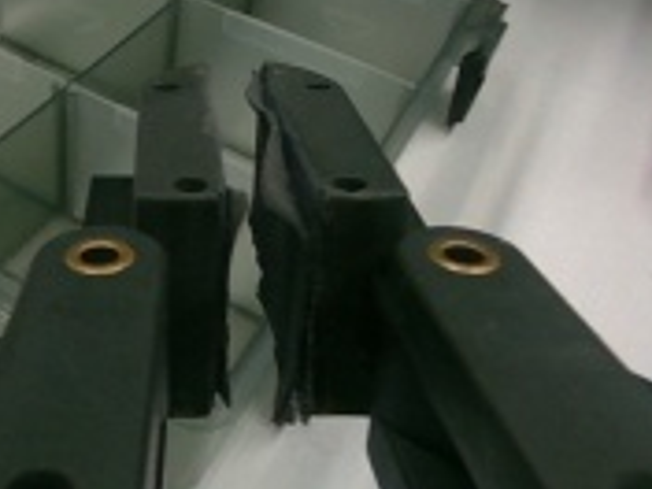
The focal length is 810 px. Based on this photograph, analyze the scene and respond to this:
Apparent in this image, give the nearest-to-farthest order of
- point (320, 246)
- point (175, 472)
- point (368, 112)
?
point (320, 246) < point (175, 472) < point (368, 112)

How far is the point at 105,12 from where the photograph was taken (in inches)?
8.18

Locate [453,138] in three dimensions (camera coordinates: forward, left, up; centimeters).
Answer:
(25.1, -3.7, 3.2)

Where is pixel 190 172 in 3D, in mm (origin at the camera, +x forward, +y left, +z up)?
(87, 15, 8)

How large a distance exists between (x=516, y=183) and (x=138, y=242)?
0.592 ft

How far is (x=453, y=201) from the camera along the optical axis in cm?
23.1

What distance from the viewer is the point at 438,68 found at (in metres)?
0.200

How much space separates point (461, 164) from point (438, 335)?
6.95 inches

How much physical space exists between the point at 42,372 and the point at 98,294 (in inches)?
0.43

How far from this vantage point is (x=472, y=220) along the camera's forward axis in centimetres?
22.8

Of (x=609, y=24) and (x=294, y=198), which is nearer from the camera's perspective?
(x=294, y=198)

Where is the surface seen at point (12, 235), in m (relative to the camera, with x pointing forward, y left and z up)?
(0.173, 0.070, 0.002)

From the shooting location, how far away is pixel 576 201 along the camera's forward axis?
0.242 m

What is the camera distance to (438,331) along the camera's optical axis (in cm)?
7.2

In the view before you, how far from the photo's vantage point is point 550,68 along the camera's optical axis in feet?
0.951

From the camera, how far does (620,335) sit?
211mm

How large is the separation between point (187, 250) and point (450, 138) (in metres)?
0.177

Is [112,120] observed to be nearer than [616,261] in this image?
Yes

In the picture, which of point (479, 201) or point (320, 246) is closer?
point (320, 246)

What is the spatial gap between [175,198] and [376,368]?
28 millimetres

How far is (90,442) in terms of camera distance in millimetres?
56

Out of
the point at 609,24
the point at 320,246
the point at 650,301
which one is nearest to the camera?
the point at 320,246
